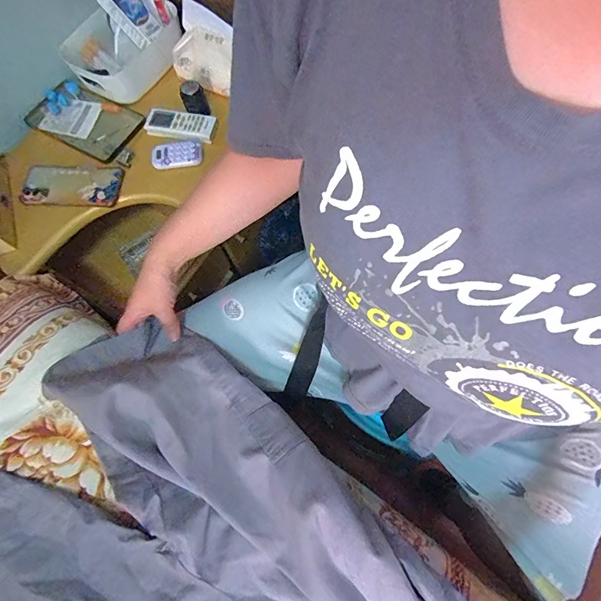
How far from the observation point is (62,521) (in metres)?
0.42

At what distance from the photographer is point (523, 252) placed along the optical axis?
0.20m

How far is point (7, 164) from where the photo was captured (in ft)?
2.11

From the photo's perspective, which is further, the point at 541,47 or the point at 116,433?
the point at 116,433

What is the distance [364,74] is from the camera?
0.20 meters

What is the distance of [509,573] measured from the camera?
615 mm

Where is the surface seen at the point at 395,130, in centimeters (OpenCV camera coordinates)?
(5.2, -9.2, 20.3)

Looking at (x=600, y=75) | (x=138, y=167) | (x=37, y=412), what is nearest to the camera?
(x=600, y=75)

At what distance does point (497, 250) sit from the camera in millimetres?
202

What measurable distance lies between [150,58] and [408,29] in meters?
0.69

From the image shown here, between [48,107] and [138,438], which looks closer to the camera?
[138,438]

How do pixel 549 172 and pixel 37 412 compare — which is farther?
pixel 37 412

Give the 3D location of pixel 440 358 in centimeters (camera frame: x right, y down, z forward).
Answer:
(9.4, 3.9, 24.6)

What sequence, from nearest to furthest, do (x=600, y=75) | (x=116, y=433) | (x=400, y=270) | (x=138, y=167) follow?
(x=600, y=75) → (x=400, y=270) → (x=116, y=433) → (x=138, y=167)

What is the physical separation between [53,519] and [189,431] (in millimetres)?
186

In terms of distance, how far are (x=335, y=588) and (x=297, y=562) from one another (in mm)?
45

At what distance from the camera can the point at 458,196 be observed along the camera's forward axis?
0.20 metres

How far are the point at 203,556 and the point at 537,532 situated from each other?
1.275ft

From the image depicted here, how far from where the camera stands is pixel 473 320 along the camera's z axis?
0.722ft

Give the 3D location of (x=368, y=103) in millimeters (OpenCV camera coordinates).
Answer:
(37, -107, 203)

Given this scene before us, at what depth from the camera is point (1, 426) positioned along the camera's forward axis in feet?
1.55

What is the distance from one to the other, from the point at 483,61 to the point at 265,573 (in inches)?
18.67

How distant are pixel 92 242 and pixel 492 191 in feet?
2.66
